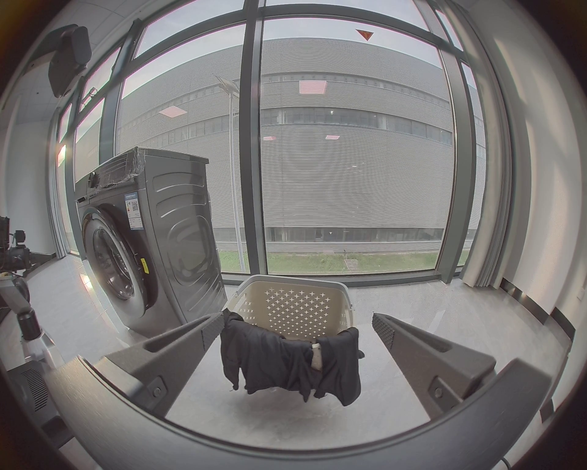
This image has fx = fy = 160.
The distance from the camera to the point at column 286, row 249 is 42.0 inches.
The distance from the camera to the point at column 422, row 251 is 40.8 inches.
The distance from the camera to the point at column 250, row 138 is 28.2 inches.
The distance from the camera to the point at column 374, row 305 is 33.8 inches.
